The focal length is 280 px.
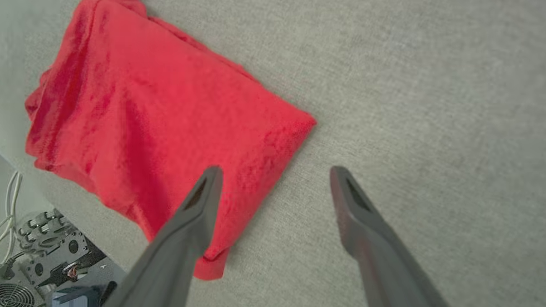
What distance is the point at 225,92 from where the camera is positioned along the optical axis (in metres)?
0.19

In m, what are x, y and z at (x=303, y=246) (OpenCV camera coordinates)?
(0.021, 0.065, 0.190)

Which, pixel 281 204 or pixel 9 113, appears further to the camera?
pixel 9 113

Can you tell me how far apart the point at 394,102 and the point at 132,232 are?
0.23 m

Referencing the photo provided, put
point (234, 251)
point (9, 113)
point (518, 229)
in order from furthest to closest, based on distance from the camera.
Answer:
point (9, 113), point (234, 251), point (518, 229)

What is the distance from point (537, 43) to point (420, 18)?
0.237 feet

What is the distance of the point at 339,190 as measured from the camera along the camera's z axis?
0.309 feet

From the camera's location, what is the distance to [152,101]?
0.676ft

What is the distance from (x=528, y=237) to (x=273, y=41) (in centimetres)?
20.8

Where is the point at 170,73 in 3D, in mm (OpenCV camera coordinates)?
(-75, -59, 201)

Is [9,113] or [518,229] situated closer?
[518,229]

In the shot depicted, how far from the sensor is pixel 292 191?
0.19 metres

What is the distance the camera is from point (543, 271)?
0.493 ft

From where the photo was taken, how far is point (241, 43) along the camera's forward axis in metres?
0.21

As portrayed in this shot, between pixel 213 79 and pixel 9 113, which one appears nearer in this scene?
pixel 213 79

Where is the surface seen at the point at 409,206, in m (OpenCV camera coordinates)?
(0.087, 0.034, 0.172)

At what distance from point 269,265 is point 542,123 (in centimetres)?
19.6

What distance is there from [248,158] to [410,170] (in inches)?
4.10

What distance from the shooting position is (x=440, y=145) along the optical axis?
170mm

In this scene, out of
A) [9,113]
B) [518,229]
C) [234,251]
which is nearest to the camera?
[518,229]

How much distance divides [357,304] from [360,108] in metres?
0.13

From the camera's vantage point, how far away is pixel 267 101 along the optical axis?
186mm

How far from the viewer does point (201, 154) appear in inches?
7.76
